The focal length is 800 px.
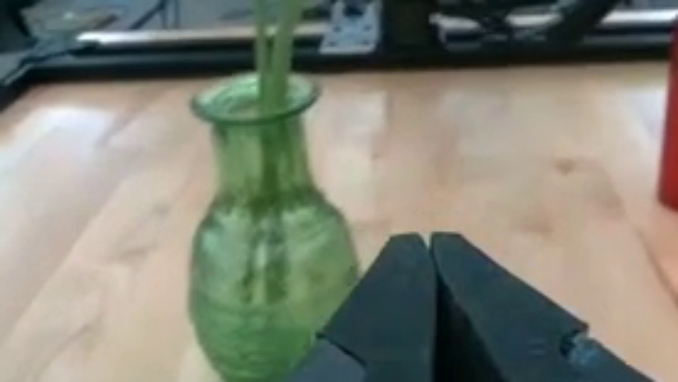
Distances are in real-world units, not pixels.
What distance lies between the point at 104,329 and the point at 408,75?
0.41 m

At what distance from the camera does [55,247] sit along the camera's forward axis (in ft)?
1.60

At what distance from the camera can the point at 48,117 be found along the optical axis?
69.1 cm

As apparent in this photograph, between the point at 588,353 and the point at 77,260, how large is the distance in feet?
1.44

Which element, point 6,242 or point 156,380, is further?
point 6,242

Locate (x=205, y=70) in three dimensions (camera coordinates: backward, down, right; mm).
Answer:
(-763, -116, -127)

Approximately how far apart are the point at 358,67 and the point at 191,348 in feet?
1.36

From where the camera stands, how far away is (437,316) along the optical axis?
84 mm

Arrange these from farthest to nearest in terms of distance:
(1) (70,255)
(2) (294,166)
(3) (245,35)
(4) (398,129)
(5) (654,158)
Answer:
(3) (245,35) → (4) (398,129) → (5) (654,158) → (1) (70,255) → (2) (294,166)

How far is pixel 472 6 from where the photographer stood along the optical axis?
0.74m

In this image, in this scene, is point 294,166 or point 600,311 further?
point 600,311

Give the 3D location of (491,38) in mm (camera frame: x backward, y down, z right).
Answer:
(-736, -143, 142)

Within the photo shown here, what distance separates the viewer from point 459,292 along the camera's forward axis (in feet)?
0.28

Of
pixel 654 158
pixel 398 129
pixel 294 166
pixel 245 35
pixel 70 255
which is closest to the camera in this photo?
pixel 294 166

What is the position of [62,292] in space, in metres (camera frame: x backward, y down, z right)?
(-0.440, 0.054, -0.150)

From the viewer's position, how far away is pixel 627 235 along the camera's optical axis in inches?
17.81

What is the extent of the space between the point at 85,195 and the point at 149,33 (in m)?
0.39

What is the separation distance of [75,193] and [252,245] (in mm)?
280

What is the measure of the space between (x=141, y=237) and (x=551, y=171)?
0.882ft

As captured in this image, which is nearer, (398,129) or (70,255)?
(70,255)

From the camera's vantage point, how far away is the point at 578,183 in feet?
1.68

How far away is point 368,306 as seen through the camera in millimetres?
81

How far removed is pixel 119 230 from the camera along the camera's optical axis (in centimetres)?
50.0
